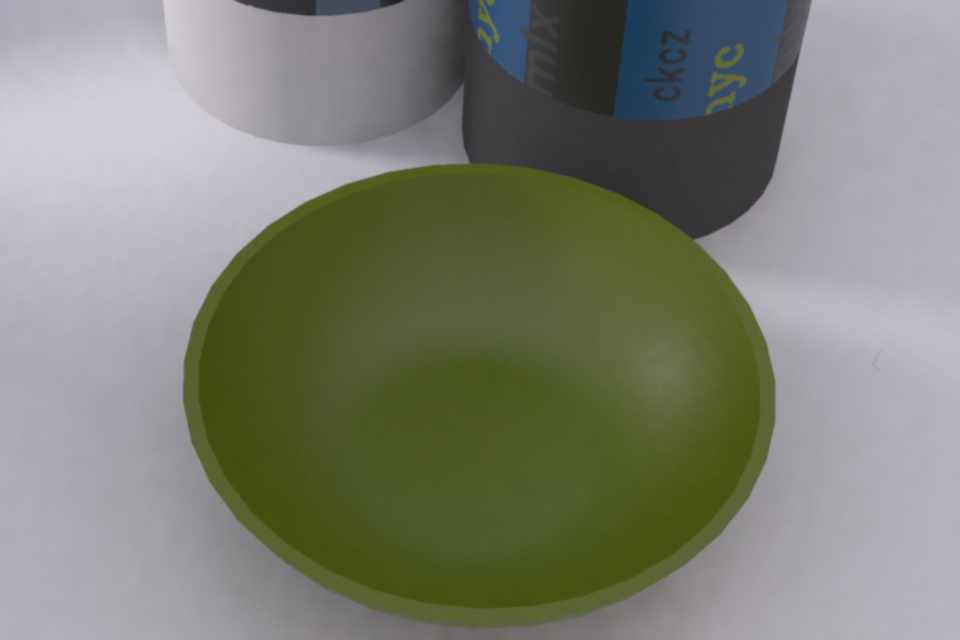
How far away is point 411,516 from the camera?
400 millimetres

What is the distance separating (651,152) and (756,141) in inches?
1.10

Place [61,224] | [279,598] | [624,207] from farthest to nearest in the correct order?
[61,224] > [624,207] > [279,598]

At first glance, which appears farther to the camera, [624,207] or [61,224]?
[61,224]

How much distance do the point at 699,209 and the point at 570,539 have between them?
0.304 feet

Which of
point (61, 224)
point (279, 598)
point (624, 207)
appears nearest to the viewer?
point (279, 598)

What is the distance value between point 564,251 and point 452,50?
0.071 metres

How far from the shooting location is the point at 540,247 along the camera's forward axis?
43.1 centimetres

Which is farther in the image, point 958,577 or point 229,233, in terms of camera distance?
point 229,233

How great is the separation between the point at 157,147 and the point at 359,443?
0.103 meters

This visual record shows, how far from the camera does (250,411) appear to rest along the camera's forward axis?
401mm

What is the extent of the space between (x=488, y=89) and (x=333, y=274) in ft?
0.189

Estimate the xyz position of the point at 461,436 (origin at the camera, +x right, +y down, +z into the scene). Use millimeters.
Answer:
(-4, 24, 414)

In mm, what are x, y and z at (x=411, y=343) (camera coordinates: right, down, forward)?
(-15, 5, 429)

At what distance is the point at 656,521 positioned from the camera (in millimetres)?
393

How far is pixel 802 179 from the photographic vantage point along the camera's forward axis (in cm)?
47.4

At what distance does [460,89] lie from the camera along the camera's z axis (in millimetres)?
490

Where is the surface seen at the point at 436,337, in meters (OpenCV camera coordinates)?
(-0.009, 0.004, 0.430)

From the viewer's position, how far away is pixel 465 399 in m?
0.421

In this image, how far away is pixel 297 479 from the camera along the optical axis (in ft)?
1.313

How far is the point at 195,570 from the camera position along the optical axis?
0.394 metres

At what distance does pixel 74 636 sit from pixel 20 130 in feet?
0.466
